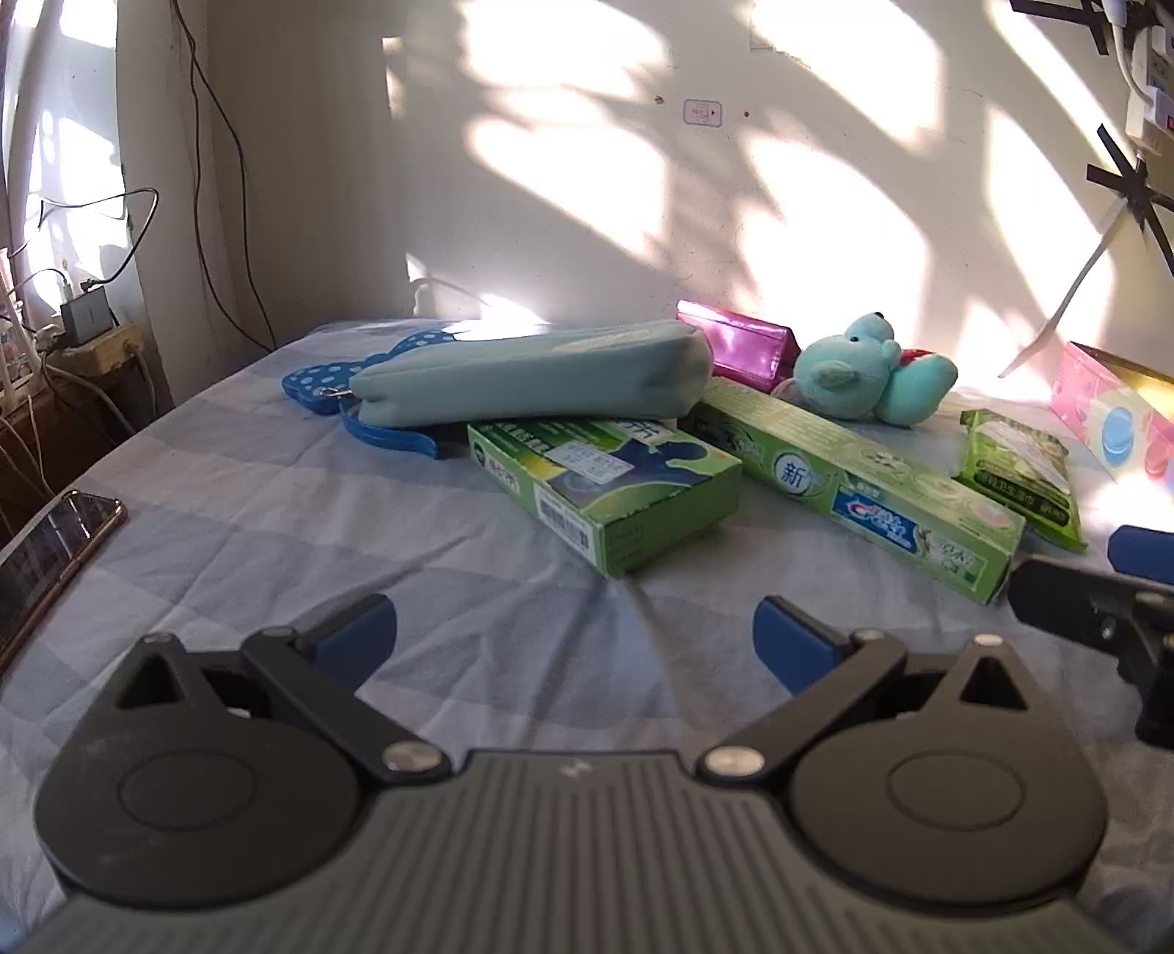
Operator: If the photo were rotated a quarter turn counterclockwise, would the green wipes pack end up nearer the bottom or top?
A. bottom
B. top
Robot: B. top
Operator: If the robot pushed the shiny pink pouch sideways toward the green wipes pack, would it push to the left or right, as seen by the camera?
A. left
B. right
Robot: B. right
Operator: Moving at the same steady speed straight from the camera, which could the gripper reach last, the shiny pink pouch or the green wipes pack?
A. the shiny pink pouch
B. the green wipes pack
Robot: A. the shiny pink pouch
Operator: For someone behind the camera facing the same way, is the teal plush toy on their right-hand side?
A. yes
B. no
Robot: A. yes
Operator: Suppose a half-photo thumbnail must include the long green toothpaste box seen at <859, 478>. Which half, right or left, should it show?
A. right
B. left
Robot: A. right
